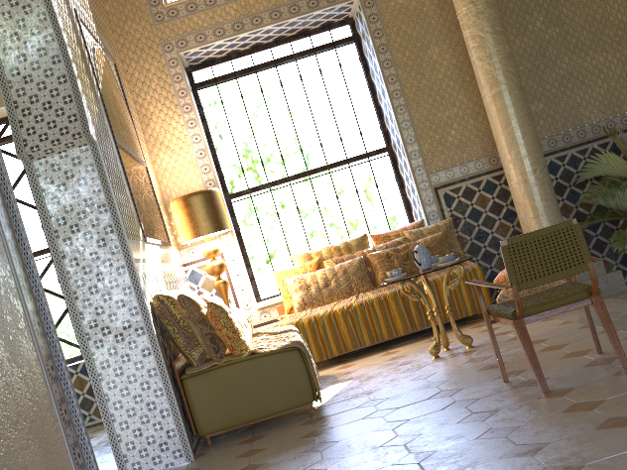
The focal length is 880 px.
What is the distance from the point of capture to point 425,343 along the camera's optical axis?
37.1 ft

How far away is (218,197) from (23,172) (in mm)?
3384

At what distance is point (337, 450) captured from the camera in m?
6.80

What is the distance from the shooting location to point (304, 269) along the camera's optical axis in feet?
41.6

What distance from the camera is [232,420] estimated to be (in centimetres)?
842

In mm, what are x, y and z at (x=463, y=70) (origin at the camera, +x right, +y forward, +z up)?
(2235, 13369, 2443)

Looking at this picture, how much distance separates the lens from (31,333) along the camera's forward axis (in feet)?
14.1

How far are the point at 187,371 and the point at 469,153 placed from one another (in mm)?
6527

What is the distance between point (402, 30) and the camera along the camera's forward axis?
13.3m

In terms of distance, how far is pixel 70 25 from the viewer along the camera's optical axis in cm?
896

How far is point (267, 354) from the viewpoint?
847 centimetres

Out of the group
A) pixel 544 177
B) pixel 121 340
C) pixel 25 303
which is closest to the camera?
pixel 25 303

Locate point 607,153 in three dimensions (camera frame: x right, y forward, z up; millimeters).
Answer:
(3976, 12172, 1100)

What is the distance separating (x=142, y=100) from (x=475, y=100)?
4979 mm

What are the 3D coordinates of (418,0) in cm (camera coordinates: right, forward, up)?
(155, 1337, 349)

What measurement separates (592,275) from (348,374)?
437 cm

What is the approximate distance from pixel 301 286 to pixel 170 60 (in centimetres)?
393

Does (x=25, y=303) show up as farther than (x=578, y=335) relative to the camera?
No

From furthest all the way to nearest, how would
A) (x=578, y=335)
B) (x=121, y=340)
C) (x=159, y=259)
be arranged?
1. (x=159, y=259)
2. (x=578, y=335)
3. (x=121, y=340)

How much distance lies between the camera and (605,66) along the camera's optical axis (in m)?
13.5

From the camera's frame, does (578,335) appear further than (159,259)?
No

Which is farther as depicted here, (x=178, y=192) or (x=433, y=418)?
(x=178, y=192)

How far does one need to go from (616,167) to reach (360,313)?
13.2ft
